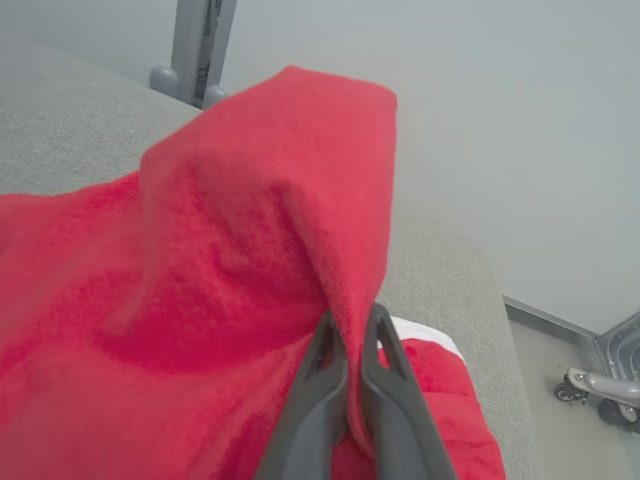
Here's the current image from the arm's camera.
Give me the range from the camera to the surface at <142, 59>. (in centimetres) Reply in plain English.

Close to 62.3 cm.

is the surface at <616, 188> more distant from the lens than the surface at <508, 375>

Yes

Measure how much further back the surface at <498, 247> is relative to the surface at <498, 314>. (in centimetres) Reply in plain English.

Close to 40.7 cm.

